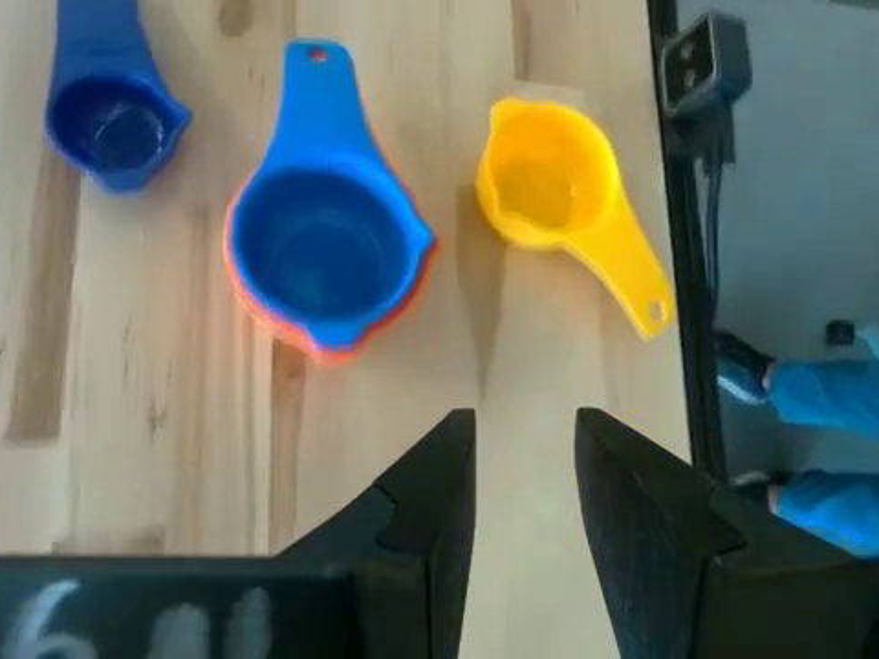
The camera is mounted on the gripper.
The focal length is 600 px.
Gripper needs to go left or right to reach the handle located at 610,248?
Right
What is the lateral distance, with direction, from the gripper tips to the yellow measuring cup (mm)?
Right 31 mm
What's the fingertip-to-target distance if the target is the blue scoop located at 118,121 (mm)?
About 276 mm
Tool tip moves 500 mm along its heading. Still short of the handle located at 610,248 afterwards? True or false?
False
Up-down offset from the TCP line to the yellow measuring cup, per the wrist camera (mm)?
Up 13 mm
Find the distance between the yellow measuring cup and the camera. (Unit: mm)
About 332 mm
